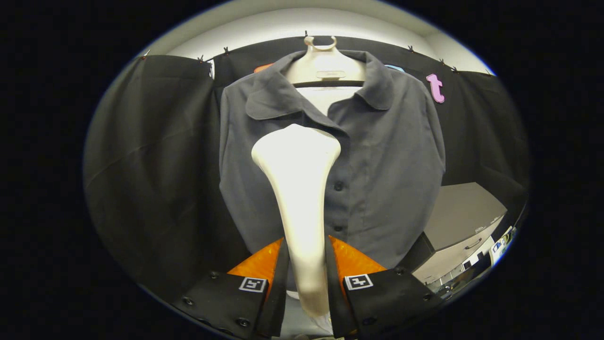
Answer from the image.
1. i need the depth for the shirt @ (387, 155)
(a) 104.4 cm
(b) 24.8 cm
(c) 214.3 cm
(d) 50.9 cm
(b)
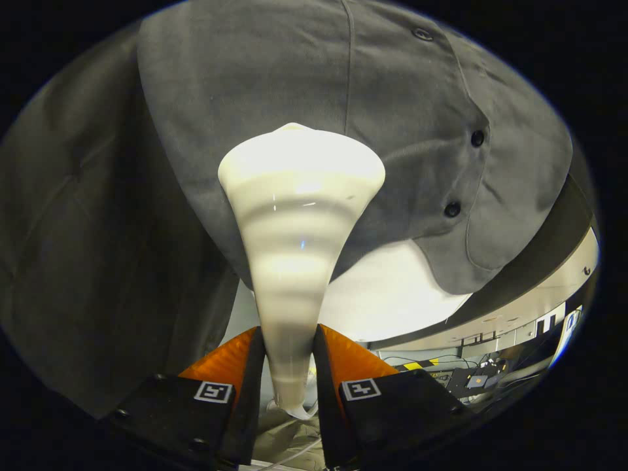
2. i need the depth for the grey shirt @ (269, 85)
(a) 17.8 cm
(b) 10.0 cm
(b)
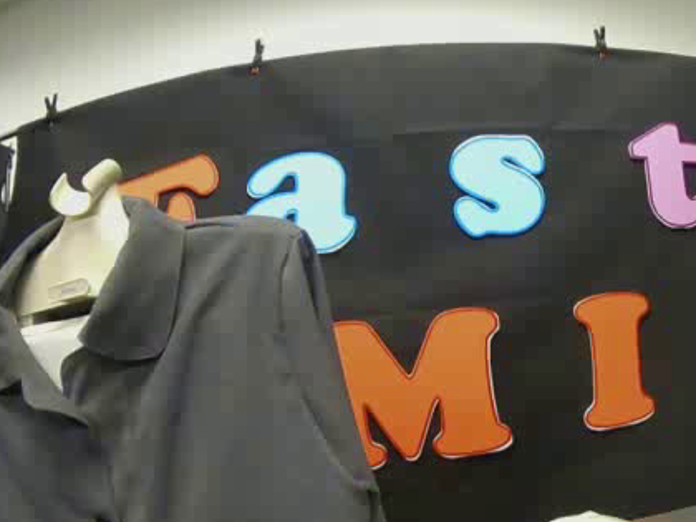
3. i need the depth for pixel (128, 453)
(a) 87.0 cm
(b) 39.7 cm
(b)
